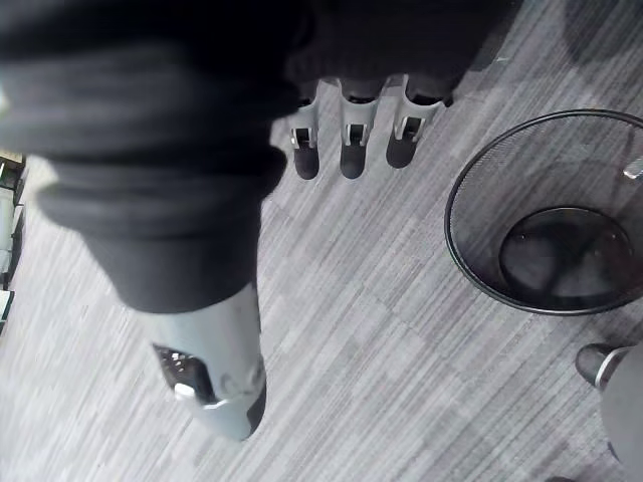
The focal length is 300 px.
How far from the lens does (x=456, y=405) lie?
54.5 centimetres

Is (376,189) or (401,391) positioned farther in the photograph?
(376,189)

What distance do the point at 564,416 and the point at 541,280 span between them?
0.674 feet

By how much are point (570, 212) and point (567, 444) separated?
1.178 ft

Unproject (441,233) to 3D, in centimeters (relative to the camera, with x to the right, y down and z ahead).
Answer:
(26.7, -3.6, 63.5)

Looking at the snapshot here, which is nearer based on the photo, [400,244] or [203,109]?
[203,109]

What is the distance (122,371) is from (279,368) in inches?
41.23

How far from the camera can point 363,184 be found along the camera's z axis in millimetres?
798

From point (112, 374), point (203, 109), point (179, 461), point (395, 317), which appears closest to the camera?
point (203, 109)

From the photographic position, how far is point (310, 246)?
86.2cm

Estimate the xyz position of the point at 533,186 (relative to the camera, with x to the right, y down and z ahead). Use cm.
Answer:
(39.5, -11.5, 54.7)

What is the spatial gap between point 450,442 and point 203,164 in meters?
0.655

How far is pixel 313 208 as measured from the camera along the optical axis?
0.894 metres

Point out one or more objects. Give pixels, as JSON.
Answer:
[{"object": "small black mesh bin", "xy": [548, 215]}]

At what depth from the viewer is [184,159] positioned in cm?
5.0

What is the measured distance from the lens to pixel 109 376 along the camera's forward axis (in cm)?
151.9

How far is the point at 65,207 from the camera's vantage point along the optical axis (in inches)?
1.96

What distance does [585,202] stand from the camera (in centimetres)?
49.7
